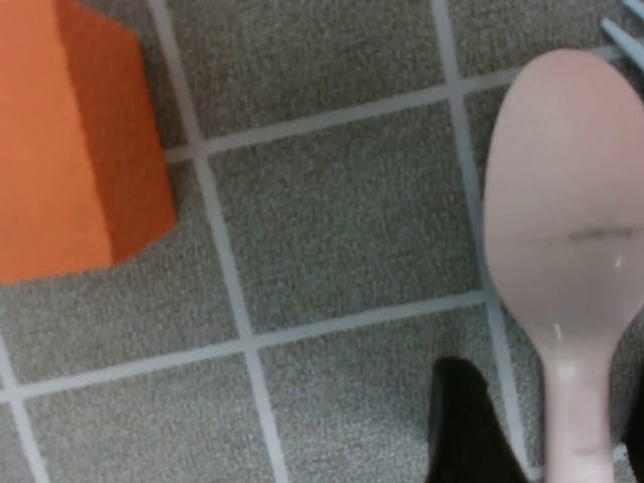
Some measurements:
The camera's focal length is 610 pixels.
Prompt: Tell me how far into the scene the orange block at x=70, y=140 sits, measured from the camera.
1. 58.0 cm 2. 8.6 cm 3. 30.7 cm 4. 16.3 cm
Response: 2.

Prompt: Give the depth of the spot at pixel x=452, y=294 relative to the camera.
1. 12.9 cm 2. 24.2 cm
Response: 1.

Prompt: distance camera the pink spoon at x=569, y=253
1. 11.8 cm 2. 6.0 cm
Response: 1.

